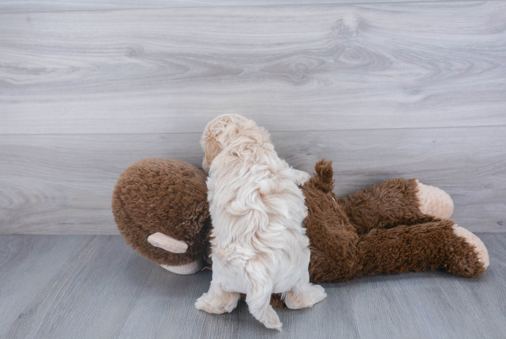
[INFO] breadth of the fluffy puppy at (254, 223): 12.6 cm
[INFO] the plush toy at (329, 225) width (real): 22.5 cm
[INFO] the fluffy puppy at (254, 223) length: 28.1 cm
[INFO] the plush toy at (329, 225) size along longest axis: 55.3 cm
